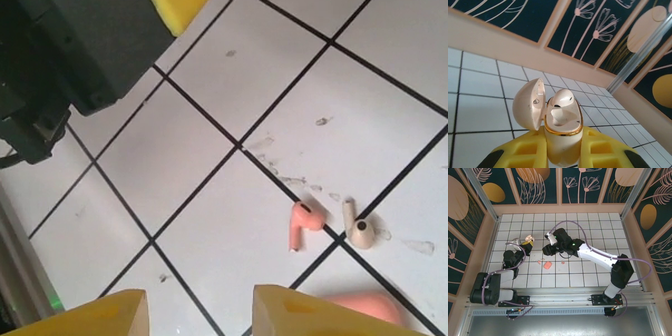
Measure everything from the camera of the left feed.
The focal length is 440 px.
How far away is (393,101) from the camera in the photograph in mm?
291

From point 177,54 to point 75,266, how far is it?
0.666 ft

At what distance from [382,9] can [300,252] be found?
6.96 inches

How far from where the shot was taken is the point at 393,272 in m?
0.266

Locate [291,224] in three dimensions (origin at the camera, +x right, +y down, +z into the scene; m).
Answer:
(0.043, 0.036, 0.293)

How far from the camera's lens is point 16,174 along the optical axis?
1.418ft

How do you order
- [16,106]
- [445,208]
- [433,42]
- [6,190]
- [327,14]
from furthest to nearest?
1. [6,190]
2. [327,14]
3. [433,42]
4. [445,208]
5. [16,106]

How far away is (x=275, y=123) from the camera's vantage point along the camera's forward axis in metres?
0.322

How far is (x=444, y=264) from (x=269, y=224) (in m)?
0.105

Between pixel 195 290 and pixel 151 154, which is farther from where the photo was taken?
pixel 151 154

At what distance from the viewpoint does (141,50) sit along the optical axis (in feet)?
0.487

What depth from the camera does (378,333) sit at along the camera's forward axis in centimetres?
7.1

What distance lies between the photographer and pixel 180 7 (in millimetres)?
137

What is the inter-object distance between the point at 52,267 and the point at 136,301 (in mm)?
333

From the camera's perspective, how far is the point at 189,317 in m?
0.313

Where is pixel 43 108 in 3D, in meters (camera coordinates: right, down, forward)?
(-0.065, -0.021, 0.153)

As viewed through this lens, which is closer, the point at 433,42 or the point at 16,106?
the point at 16,106

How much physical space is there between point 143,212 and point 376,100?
0.193m

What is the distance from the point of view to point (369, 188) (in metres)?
0.283

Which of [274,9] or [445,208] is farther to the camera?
[274,9]

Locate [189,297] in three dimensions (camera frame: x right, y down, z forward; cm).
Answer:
(-2.5, 9.2, 31.6)

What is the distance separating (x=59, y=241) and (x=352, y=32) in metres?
0.295

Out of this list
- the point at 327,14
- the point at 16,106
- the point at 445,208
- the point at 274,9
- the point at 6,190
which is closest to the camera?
the point at 16,106
